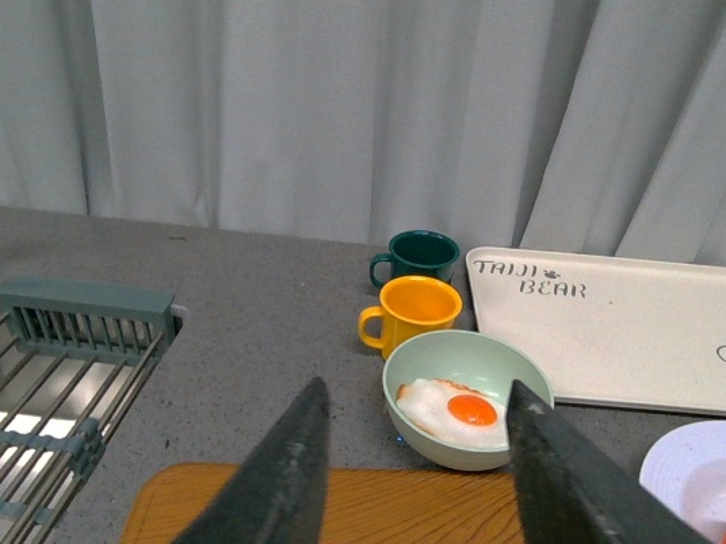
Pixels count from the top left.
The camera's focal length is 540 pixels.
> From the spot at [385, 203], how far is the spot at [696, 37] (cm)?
approx. 38.0 cm
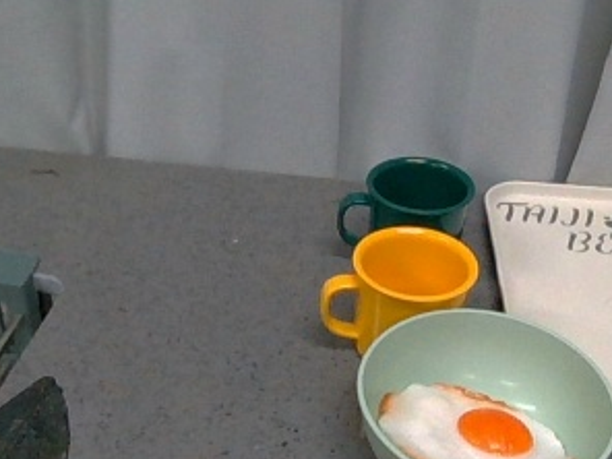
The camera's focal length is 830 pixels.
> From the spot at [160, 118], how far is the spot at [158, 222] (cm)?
approx. 11.0 cm
